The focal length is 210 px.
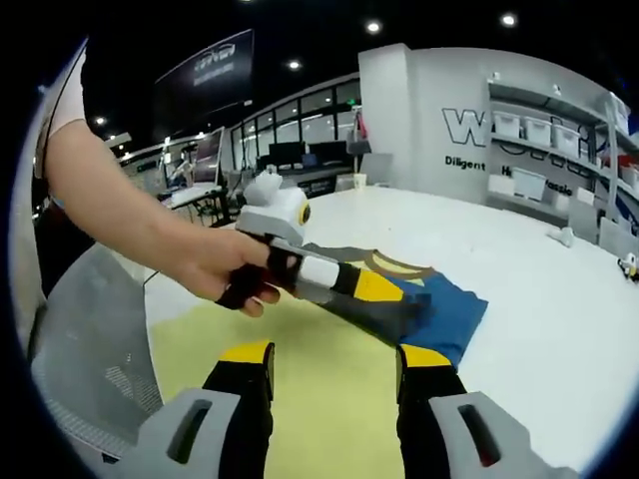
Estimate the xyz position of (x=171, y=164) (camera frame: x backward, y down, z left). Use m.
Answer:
(-4.621, -2.594, 4.814)

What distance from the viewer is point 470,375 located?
0.16m

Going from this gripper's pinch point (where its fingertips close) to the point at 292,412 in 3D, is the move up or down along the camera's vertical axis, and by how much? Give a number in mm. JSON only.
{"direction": "down", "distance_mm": 98}

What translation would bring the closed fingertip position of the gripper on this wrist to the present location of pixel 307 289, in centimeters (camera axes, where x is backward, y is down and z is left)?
(-6.3, -1.9, 3.3)

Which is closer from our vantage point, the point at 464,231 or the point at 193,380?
the point at 193,380

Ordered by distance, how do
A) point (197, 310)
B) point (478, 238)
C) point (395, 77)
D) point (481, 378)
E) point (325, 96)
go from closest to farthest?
point (481, 378) < point (197, 310) < point (478, 238) < point (395, 77) < point (325, 96)

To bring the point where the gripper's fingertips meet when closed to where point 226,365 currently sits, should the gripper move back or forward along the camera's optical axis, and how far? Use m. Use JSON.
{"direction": "back", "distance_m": 0.052}

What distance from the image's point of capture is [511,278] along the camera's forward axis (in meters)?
0.30

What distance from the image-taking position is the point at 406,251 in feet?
1.42

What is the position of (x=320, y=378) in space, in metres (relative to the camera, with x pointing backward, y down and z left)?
(-0.191, 0.133, 0.011)

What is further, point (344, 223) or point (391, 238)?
point (344, 223)

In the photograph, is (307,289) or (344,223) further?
(344,223)

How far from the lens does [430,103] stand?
195.4 centimetres

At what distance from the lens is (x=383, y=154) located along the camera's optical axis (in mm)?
2232

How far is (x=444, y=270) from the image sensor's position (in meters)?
0.36

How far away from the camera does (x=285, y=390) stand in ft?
0.58

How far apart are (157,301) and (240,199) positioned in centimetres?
275.9

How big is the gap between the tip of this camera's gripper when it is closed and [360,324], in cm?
14.0

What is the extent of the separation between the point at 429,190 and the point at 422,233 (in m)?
2.31

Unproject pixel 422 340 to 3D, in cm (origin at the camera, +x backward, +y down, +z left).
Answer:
(-21.8, 10.7, -10.8)

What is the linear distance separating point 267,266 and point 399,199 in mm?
831

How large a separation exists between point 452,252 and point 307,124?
463.7 centimetres

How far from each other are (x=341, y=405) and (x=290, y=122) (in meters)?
5.35

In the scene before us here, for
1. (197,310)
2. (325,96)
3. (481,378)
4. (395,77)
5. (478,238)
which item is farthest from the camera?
(325,96)

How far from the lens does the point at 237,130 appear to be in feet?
18.84

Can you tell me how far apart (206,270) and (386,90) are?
2.88 m

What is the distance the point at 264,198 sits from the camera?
8.07 inches
